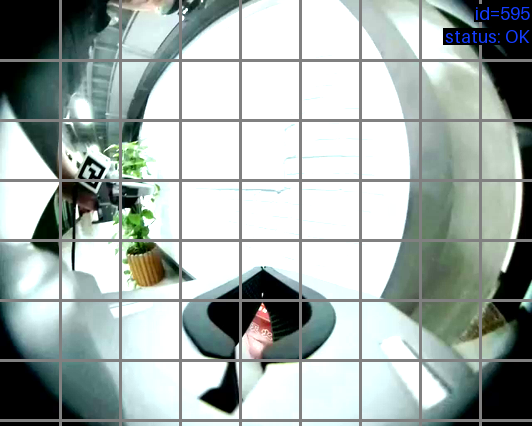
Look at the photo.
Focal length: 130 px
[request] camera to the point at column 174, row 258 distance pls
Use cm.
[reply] 123.0 centimetres
